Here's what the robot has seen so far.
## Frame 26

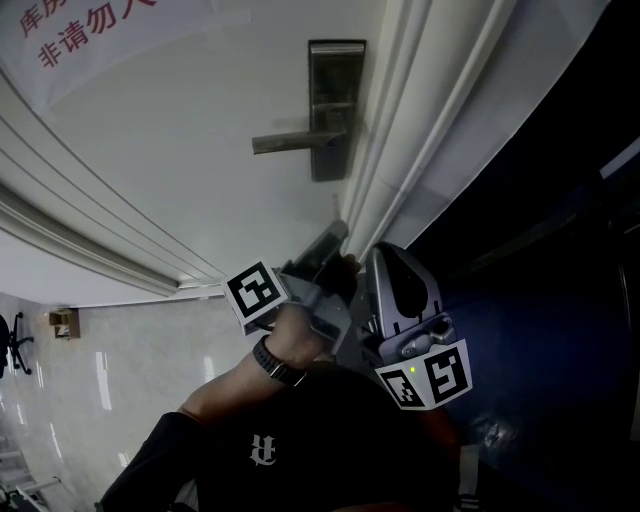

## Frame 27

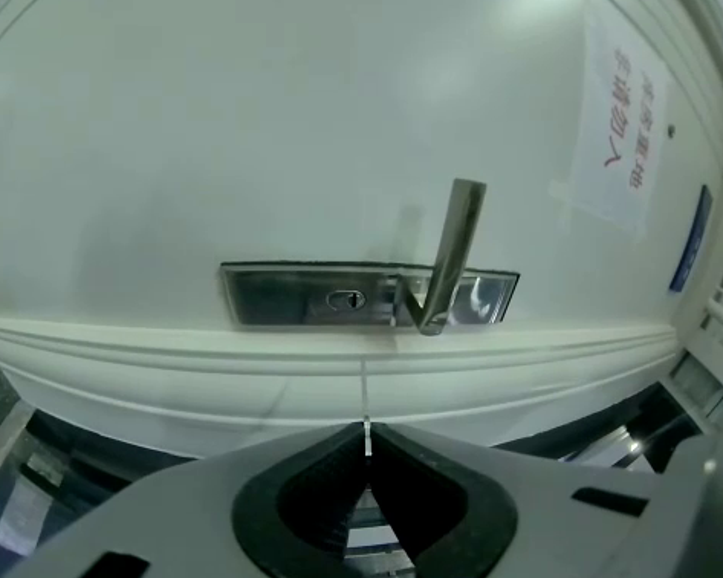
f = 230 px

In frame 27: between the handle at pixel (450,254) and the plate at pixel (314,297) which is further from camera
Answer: plate
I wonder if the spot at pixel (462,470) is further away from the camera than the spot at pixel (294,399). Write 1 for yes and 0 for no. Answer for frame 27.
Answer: 0
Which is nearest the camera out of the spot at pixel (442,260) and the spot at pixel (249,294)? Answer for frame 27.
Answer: spot at pixel (442,260)
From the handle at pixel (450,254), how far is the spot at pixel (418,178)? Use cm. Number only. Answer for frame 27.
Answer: 8.0
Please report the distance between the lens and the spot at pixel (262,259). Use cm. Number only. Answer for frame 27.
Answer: 20.9
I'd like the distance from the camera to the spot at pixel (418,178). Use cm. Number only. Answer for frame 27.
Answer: 19.3
